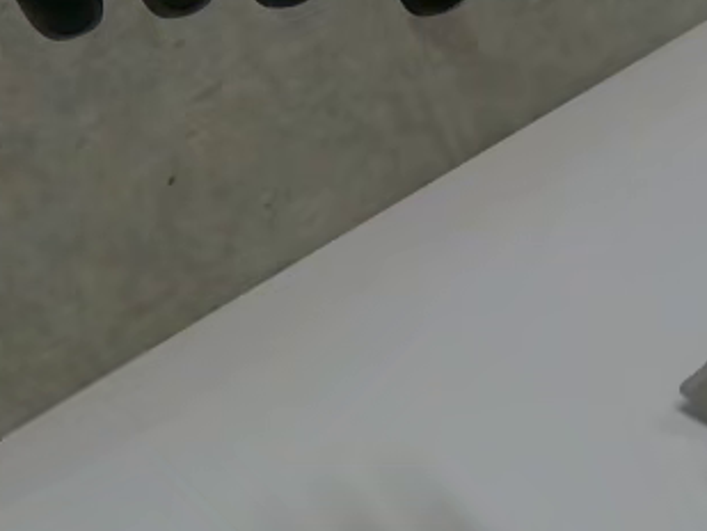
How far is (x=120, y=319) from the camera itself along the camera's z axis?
67.5 cm

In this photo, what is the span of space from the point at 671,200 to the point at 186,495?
30.0cm

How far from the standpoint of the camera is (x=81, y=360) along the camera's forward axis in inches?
26.46

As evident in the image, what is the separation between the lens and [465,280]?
20.34 inches

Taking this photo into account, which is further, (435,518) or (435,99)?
(435,99)

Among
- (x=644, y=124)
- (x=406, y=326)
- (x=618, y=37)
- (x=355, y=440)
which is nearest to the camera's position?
(x=355, y=440)

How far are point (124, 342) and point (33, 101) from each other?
18.1 cm

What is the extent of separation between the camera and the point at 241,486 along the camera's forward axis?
1.373ft

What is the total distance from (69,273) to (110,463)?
0.627 ft

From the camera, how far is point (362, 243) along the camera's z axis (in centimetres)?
66.3

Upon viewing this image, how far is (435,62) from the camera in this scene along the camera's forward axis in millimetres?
712

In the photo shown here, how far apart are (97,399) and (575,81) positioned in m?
0.454

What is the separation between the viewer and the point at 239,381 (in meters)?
0.536

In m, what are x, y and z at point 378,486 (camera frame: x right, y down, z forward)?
(0.011, 0.090, 0.369)

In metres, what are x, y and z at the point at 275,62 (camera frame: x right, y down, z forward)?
(-0.056, -0.150, 0.674)

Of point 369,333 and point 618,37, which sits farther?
point 618,37

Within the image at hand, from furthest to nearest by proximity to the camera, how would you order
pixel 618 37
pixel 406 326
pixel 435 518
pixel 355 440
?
1. pixel 618 37
2. pixel 406 326
3. pixel 355 440
4. pixel 435 518

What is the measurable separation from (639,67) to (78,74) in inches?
17.45

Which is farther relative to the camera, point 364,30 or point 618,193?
point 364,30

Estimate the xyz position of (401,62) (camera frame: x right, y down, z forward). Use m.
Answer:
(0.039, -0.159, 0.703)

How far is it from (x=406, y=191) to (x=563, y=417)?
0.387m

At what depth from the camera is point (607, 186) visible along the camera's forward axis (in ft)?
1.801

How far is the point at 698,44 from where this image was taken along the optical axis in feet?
2.382
